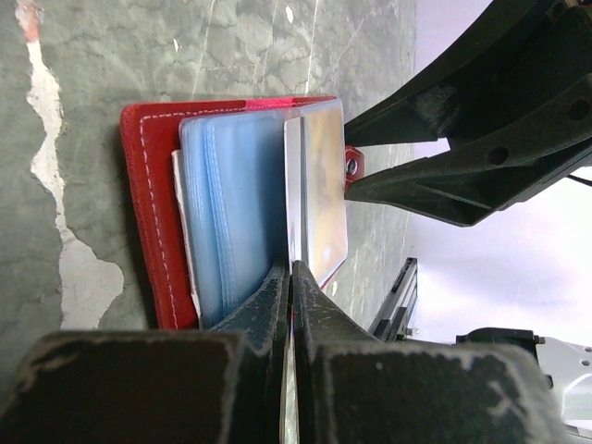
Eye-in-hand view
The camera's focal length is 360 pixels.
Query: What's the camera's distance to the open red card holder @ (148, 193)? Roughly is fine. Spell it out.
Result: Nine centimetres.
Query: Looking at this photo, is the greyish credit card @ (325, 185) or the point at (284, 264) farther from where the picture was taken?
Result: The greyish credit card @ (325, 185).
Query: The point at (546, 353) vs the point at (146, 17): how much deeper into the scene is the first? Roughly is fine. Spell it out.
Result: Twenty-five centimetres.
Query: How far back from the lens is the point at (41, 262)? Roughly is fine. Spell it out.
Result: Seven centimetres.
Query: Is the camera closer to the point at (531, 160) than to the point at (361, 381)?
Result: No.
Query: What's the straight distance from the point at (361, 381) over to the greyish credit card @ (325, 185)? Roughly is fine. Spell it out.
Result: Fifteen centimetres.
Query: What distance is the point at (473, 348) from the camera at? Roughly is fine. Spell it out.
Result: Three centimetres.
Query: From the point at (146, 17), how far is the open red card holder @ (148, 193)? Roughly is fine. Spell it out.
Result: Five centimetres.
